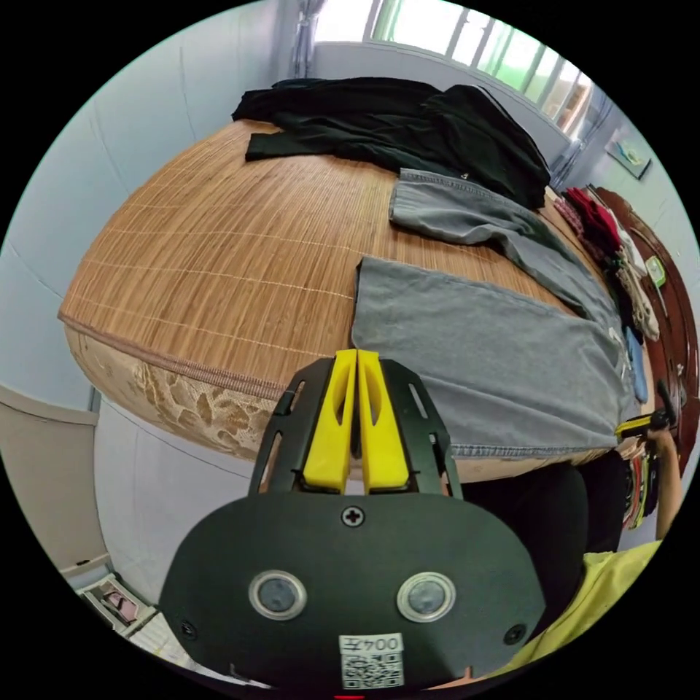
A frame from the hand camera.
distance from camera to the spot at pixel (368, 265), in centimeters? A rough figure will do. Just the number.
27
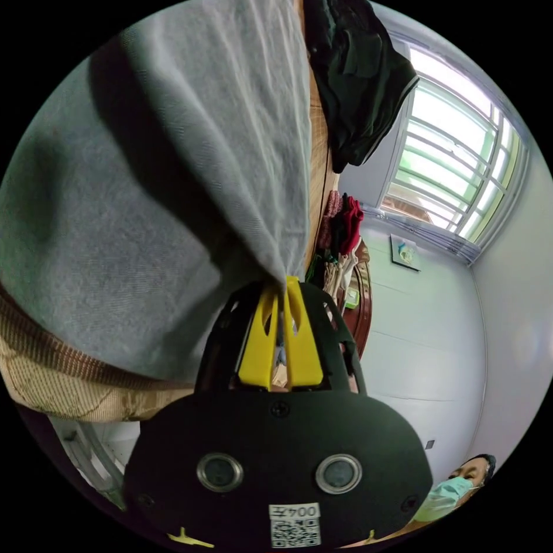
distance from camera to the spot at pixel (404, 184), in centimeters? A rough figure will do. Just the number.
215
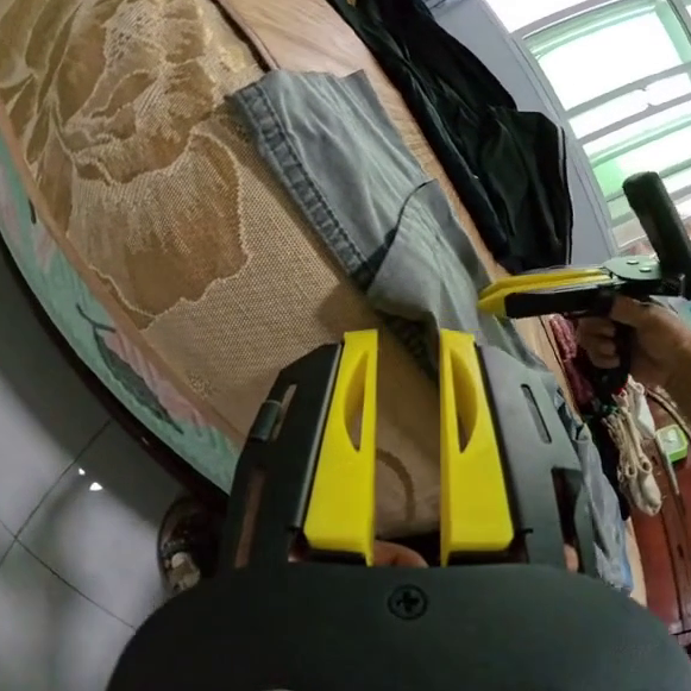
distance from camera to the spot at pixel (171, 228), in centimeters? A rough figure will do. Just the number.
22
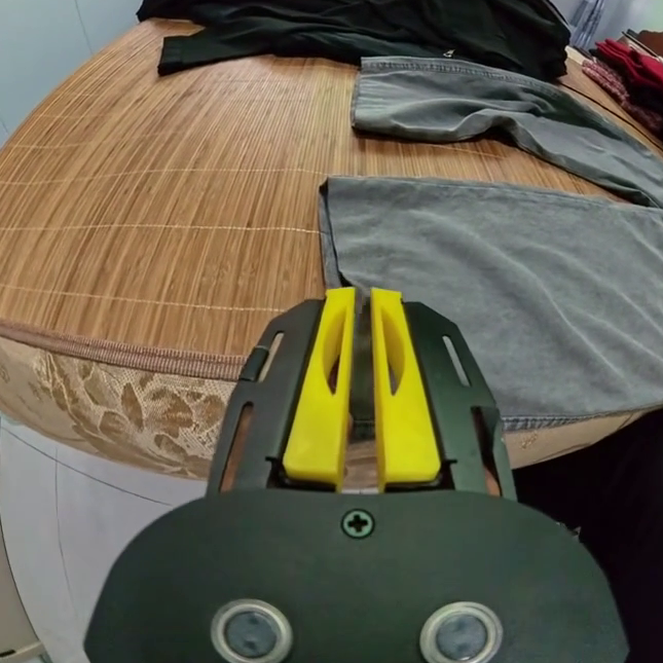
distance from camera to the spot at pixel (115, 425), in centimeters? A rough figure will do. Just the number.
25
